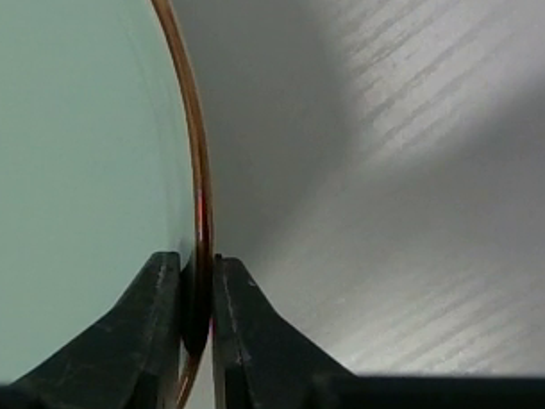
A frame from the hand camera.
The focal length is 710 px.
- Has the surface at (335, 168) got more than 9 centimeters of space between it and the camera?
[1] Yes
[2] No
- 1
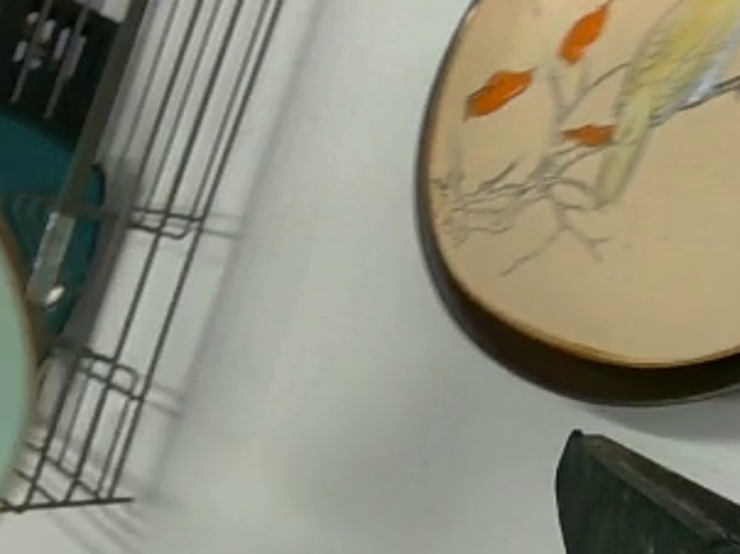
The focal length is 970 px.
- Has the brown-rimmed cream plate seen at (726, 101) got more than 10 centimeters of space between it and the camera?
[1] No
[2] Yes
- 2
